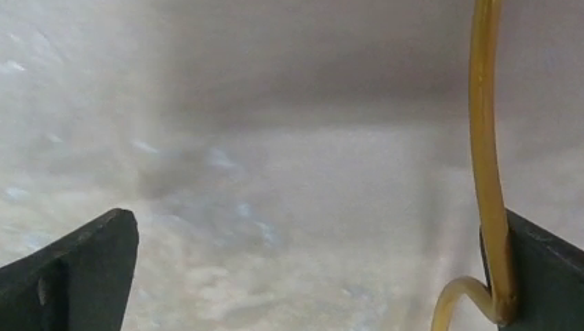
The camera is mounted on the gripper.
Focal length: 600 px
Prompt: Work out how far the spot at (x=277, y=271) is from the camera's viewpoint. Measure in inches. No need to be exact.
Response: 7 inches.

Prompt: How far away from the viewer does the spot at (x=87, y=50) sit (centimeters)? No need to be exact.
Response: 13 centimeters.

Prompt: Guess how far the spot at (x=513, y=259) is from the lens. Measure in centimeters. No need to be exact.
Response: 13 centimeters.

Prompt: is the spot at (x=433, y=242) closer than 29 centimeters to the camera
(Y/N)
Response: Y.

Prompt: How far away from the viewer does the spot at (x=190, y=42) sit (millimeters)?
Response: 135 millimeters.

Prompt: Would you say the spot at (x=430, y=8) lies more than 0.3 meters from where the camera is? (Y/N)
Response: N.

